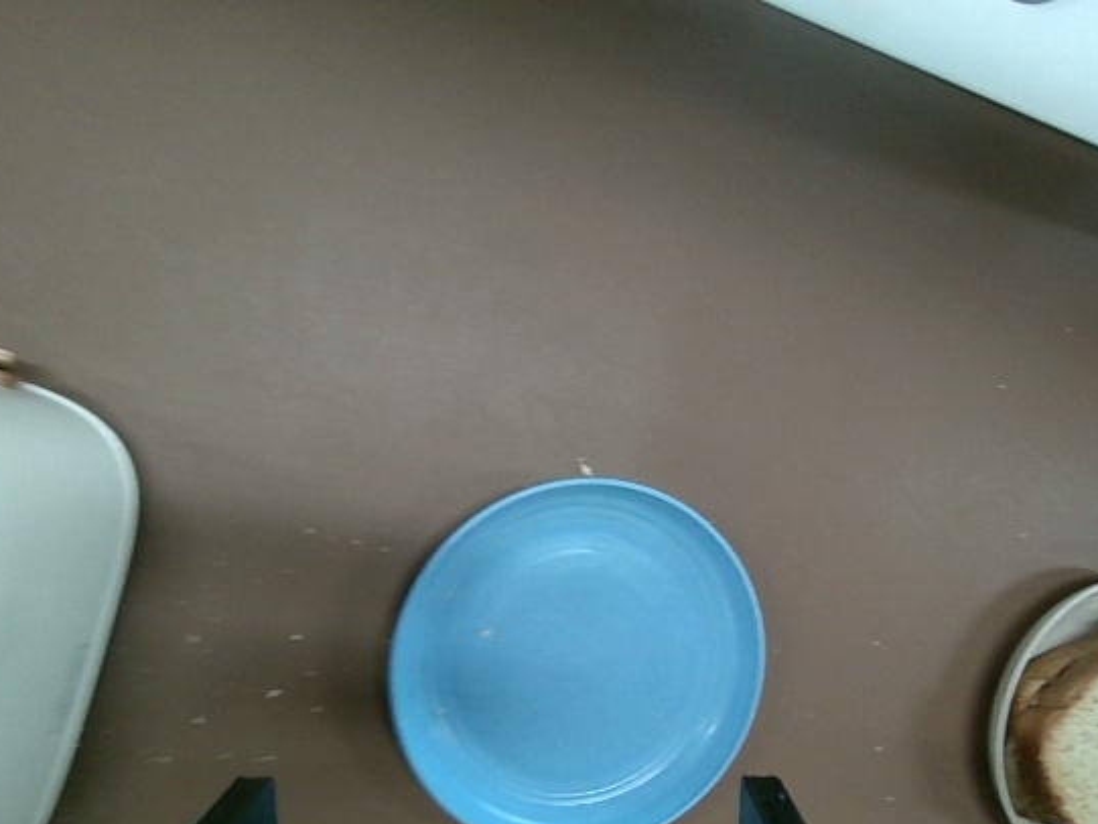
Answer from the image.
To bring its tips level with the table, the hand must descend 25.0 cm.
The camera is 40.6 cm above the table.
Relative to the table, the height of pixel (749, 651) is 2.4 cm.
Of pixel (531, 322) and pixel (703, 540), pixel (531, 322) is lower.
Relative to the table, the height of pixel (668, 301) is 0.0 cm.
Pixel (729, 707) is 2.1 cm above the table.
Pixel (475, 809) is 1.9 cm above the table.
